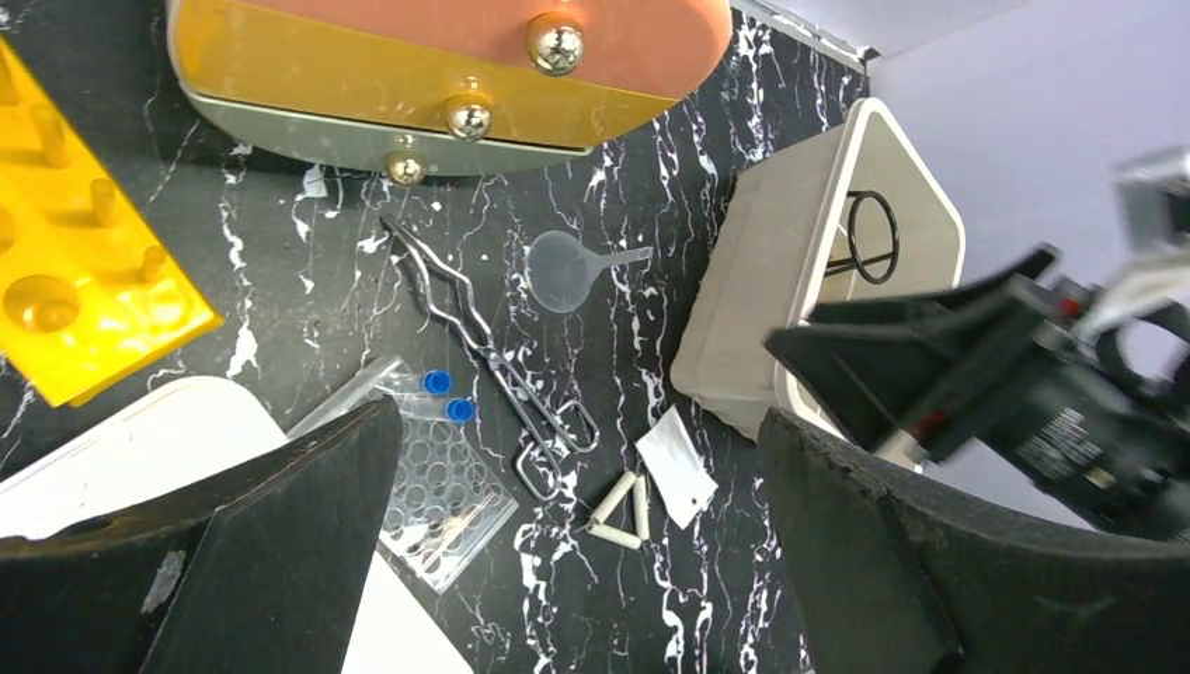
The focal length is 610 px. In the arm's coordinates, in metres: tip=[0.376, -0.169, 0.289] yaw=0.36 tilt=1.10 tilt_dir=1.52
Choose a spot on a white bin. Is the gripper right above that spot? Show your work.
White bin: pixel (782, 235)
Spot straight below the gripper: (300, 399)
Gap right in the picture ≈ 0.339 m
Gap up in the picture ≈ 0.132 m
Picture right, in the arm's axes = (cos(yaw), sin(yaw)) = (cos(0.36), sin(0.36)) = (0.936, 0.352)
Picture up, in the arm's axes = (-sin(yaw), cos(yaw)) = (-0.352, 0.936)
Move = gap right · picture right + gap up · picture up = 0.339 · (0.936, 0.352) + 0.132 · (-0.352, 0.936) = (0.271, 0.243) m
Goal = tip + move = (0.376, -0.169) + (0.271, 0.243) = (0.647, 0.074) m
Distance to move = √(0.271² + 0.243²) = 0.364 m
Lined up (within 0.02 m)? 0.364 ≥ 0.02, so no
